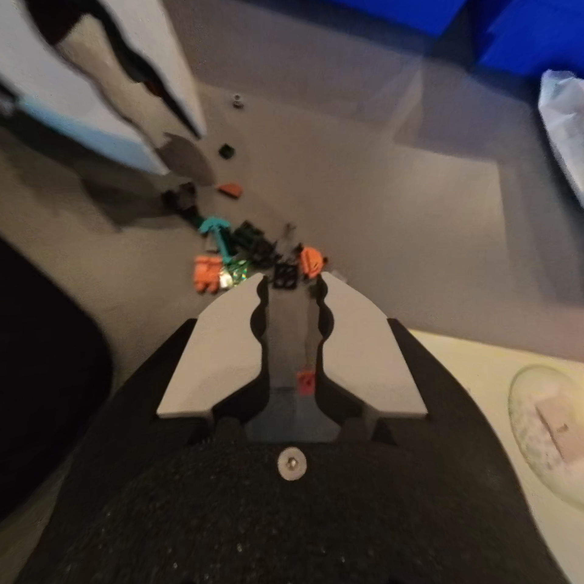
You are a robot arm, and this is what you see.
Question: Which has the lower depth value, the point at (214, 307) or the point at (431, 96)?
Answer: the point at (214, 307)

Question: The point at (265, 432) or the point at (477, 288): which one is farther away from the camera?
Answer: the point at (477, 288)

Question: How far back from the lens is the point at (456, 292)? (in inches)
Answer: 7 inches

